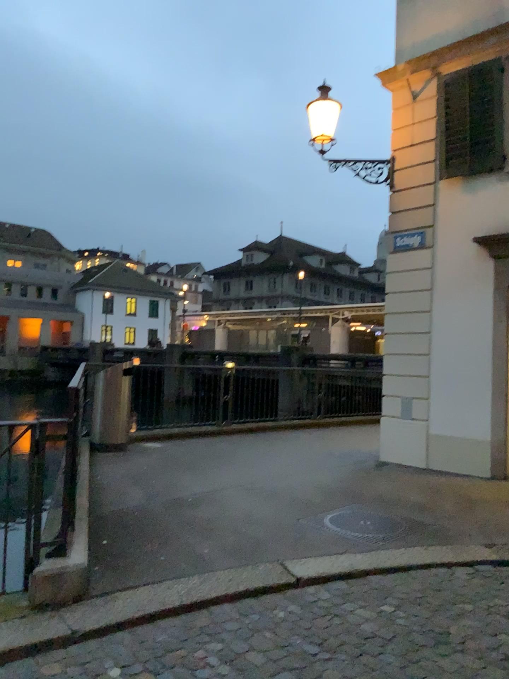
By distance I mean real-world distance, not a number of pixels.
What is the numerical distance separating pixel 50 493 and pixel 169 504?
1.47m

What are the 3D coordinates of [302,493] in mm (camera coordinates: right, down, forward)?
(430, 1419, 4957)

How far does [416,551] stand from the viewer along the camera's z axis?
158 inches

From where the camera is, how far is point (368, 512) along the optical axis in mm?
4668

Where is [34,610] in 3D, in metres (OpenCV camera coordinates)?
(-1.20, 1.52, 3.09)

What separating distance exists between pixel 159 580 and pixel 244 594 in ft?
1.70

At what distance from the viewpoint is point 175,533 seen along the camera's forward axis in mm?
4219

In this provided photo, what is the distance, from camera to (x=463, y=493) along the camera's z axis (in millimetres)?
4926

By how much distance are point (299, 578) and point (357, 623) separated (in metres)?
0.61

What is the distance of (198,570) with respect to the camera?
11.6 feet

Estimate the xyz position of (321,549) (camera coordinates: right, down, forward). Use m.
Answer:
(0.50, 1.60, 4.16)

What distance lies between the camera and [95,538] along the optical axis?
4.03m

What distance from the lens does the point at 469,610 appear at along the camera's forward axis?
3129mm

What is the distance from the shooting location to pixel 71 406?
3367 millimetres

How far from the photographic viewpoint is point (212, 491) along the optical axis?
16.1 ft
